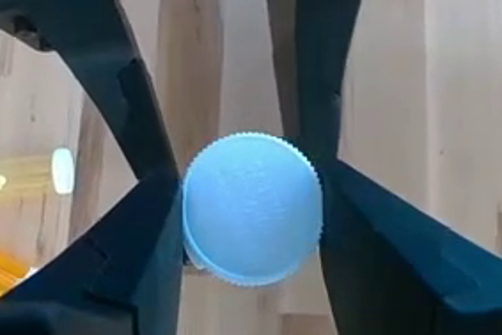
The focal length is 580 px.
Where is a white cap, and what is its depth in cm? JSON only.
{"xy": [251, 183], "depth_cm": 10.0}
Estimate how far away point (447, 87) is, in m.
0.37
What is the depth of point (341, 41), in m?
0.14
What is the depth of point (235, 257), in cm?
9.7
